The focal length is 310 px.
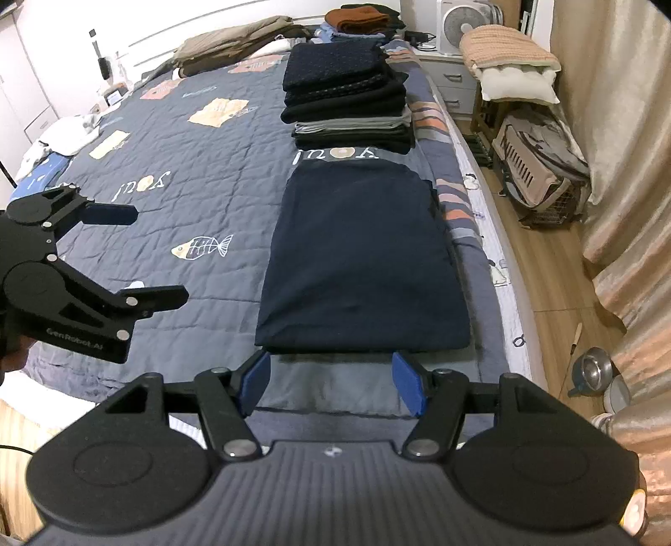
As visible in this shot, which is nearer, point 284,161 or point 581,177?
point 284,161

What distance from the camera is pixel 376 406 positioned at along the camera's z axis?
1.206 ft

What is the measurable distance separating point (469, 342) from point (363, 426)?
0.181 m

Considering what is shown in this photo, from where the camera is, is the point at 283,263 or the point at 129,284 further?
the point at 129,284

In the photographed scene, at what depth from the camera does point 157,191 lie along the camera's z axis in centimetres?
68.7

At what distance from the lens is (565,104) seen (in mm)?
860

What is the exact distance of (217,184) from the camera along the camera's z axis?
0.656m

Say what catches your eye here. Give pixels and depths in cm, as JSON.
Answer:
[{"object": "quilted bed", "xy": [176, 177], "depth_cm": 70.6}]

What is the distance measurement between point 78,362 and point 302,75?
74.7cm

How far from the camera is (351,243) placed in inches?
15.54

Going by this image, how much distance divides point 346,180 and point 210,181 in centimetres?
37.8

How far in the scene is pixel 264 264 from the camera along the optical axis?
507 millimetres

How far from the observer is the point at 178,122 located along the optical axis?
0.914 m

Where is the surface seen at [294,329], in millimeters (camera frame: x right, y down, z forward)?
(-47, 58, 382)

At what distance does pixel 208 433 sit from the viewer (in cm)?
6.0

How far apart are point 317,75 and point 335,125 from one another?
125mm

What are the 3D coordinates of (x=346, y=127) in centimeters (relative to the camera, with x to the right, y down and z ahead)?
(3.2, -34.9, 64.0)

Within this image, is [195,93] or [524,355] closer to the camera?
[524,355]
